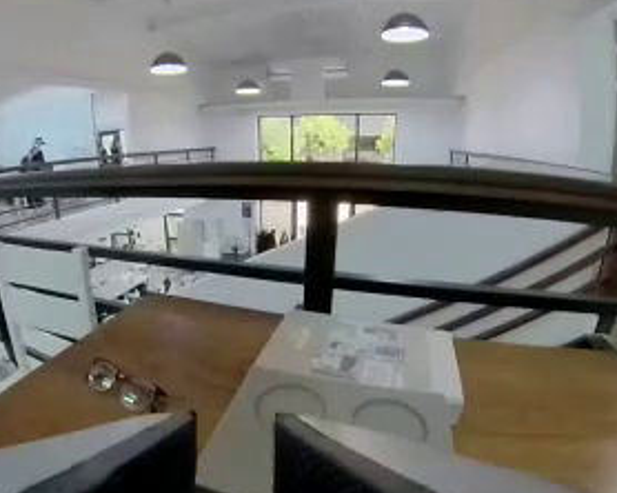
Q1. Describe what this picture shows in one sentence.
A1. A pale box and a pair of glasses sit on a wooden table beside a dark railing, overlooking a bright, white-walled open space with hanging lamps and a large window.

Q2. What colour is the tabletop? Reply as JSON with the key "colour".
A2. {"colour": "brown"}

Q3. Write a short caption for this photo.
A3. Tabletop view from an indoor balcony

Q4. Camera-to-box at [342, 385] range? Roughly is fine.
A4. Somewhere near 39 cm.

